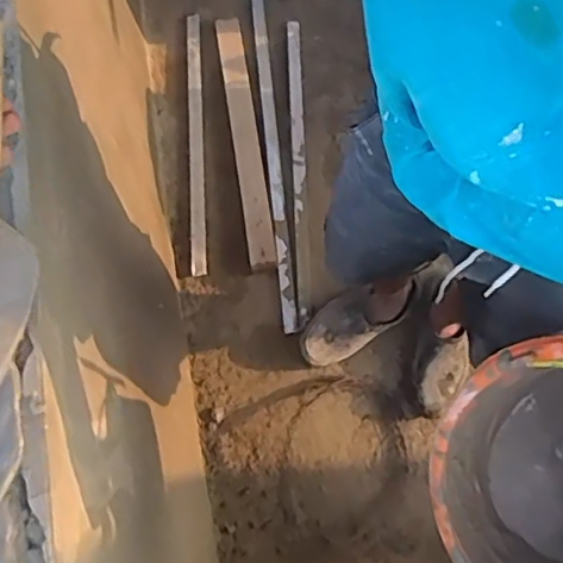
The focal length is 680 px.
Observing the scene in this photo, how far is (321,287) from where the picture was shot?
1.39 m

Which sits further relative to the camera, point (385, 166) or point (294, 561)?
point (294, 561)

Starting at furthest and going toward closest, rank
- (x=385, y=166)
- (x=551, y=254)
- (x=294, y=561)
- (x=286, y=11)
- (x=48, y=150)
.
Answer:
(x=286, y=11) > (x=294, y=561) > (x=48, y=150) > (x=385, y=166) > (x=551, y=254)

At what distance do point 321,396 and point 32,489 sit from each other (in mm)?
857

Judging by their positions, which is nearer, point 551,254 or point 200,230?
point 551,254

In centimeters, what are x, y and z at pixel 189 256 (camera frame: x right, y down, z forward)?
(-19.2, -5.6, 144.0)

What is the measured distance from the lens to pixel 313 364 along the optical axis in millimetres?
1351

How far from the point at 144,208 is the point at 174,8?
495 millimetres

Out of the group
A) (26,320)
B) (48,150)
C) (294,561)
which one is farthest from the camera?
(294,561)

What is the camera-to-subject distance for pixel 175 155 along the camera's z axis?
1.51 meters

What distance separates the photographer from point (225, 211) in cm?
142.5

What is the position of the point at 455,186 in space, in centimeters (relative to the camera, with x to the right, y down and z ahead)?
(13.4, -7.3, 51.3)

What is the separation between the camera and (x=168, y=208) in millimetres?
1455

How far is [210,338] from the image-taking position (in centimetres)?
139.3

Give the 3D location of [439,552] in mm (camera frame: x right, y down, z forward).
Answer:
(286, 479, 1307)

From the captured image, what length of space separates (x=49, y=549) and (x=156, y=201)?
3.216 feet

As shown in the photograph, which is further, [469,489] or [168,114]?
[168,114]

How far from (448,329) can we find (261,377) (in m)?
0.37

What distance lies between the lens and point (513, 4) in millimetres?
300

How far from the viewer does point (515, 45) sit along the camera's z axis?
0.33 m

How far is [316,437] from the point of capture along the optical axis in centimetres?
133.9

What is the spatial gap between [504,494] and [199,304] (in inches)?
31.01

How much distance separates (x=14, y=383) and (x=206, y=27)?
1170mm
